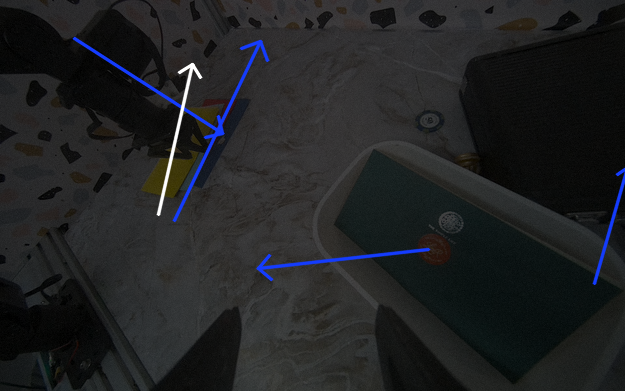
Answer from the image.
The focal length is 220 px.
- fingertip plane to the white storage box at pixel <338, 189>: 0.189 m
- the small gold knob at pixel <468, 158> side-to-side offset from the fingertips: right 0.197 m
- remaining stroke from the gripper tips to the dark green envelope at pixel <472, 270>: 0.095 m
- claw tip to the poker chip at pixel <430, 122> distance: 0.346 m
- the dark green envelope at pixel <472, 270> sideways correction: right 0.156 m
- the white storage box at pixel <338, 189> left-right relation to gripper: right
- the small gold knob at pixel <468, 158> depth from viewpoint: 0.273 m
